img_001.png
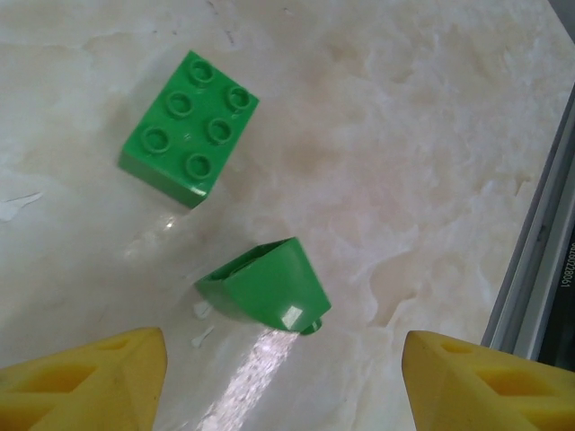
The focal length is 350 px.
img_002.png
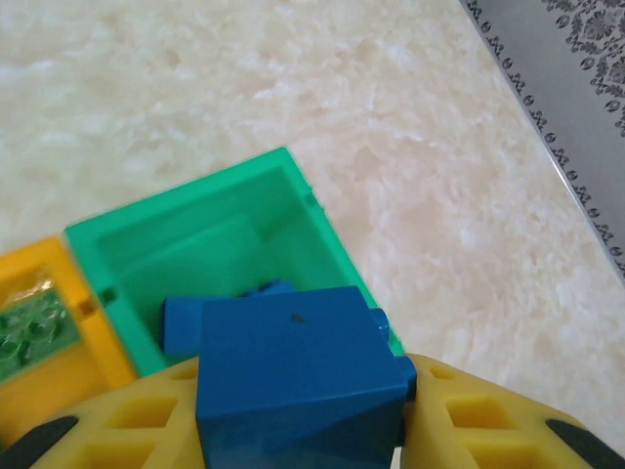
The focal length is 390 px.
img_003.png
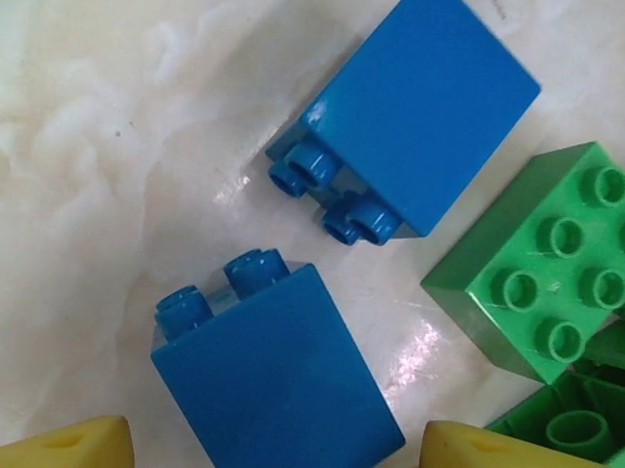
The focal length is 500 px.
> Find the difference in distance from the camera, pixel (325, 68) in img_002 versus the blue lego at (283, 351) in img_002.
0.279 meters.
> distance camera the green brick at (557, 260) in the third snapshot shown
0.115 meters.
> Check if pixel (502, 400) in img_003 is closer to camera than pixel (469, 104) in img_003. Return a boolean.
False
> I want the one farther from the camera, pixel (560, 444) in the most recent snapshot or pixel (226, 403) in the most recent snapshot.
Pixel (560, 444) in the most recent snapshot.
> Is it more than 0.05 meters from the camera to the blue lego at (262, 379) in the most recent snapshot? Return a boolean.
True
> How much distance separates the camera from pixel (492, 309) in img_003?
0.110 meters.
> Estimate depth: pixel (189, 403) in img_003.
0.078 meters.
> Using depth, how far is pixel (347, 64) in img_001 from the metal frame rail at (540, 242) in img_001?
0.196 meters.
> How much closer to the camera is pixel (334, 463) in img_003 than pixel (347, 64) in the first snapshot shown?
0.111 meters.
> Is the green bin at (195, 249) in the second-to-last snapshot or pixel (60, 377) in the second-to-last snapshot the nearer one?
Pixel (60, 377) in the second-to-last snapshot.
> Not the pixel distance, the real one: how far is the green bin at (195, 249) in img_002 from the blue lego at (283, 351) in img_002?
0.201 meters.
